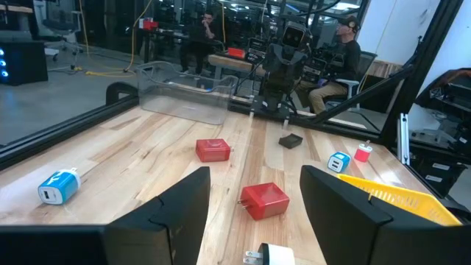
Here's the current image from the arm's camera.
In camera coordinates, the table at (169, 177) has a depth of 39.4cm.
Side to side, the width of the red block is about 6.5cm.
